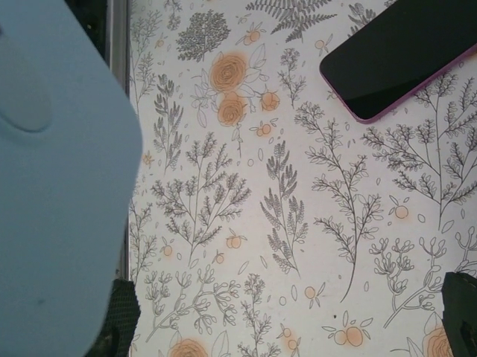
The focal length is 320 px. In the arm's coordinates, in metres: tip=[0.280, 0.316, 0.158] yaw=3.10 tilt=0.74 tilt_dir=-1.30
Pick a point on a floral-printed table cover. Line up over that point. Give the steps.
Floral-printed table cover: pixel (308, 213)
Going straight down, the gripper lands at: (351, 277)
Gap right in the image ≈ -0.030 m
Gap up in the image ≈ 0.049 m
Image right, in the arm's axes = (cos(yaw), sin(yaw)) = (cos(3.10), sin(3.10)) = (-0.999, 0.042)
Image up, in the arm's axes = (-sin(yaw), cos(yaw)) = (-0.042, -0.999)
Move = gap right × image right + gap up × image up = -0.030 × (-0.999, 0.042) + 0.049 × (-0.042, -0.999) = (0.028, -0.050) m
New position = tip + move = (0.280, 0.316) + (0.028, -0.050) = (0.308, 0.266) m
Distance to move = √(0.028² + (-0.050)²) = 0.057 m
Lined up already (within 0.02 m)? 0.057 ≥ 0.02, so no
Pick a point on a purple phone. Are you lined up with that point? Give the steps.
Purple phone: pixel (425, 33)
Going straight down, the gripper lands at: (351, 277)
Gap right in the image ≈ 0.068 m
Gap up in the image ≈ 0.178 m
Image right, in the arm's axes = (cos(yaw), sin(yaw)) = (cos(3.10), sin(3.10)) = (-0.999, 0.042)
Image up, in the arm's axes = (-sin(yaw), cos(yaw)) = (-0.042, -0.999)
Move = gap right × image right + gap up × image up = 0.068 × (-0.999, 0.042) + 0.178 × (-0.042, -0.999) = (-0.075, -0.175) m
New position = tip + move = (0.280, 0.316) + (-0.075, -0.175) = (0.205, 0.141) m
Distance to move = √((-0.075)² + (-0.175)²) = 0.190 m
Lined up (within 0.02 m)? 0.190 ≥ 0.02, so no
